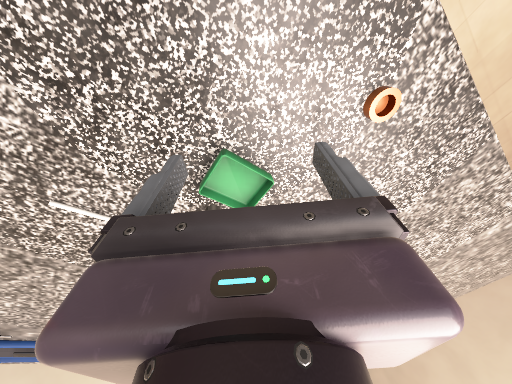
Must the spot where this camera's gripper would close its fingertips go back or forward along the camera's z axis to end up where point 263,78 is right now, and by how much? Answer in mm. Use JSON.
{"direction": "forward", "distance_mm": 124}

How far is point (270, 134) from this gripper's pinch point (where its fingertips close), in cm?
19.8

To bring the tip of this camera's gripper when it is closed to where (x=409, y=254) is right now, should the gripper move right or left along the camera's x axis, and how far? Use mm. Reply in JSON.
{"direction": "right", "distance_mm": 52}

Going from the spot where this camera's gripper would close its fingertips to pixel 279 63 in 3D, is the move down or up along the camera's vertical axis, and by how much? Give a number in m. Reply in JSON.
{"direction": "up", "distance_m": 0.162}

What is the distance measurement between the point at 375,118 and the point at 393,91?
4.5 centimetres

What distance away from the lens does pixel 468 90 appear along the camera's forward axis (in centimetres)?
34.4

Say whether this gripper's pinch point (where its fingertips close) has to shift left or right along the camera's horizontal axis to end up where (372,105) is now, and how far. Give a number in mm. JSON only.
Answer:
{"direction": "right", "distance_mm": 205}

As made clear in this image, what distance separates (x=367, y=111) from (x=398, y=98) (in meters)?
0.050

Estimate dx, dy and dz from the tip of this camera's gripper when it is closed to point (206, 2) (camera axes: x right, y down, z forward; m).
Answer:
(-0.054, -0.203, 0.066)

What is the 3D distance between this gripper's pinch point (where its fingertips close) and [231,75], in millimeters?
187

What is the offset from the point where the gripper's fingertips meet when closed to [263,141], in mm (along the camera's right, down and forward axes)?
(20, -65, 186)

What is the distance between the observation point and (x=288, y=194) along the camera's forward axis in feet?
1.431

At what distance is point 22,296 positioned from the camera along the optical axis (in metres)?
0.525

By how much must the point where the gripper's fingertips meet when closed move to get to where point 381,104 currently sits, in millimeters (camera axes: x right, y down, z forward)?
(233, -130, 175)

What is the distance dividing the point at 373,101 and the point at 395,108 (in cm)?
4.9

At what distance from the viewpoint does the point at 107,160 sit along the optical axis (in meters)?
0.327

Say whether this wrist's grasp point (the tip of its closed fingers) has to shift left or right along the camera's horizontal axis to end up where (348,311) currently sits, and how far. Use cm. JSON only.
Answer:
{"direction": "right", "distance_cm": 2.9}

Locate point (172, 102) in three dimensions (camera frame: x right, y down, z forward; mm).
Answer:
(-129, -138, 287)

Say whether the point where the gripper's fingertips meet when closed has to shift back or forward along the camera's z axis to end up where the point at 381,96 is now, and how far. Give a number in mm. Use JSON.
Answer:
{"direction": "forward", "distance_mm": 148}

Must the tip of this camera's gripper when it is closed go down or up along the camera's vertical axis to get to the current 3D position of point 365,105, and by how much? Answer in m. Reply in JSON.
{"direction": "up", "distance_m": 0.124}
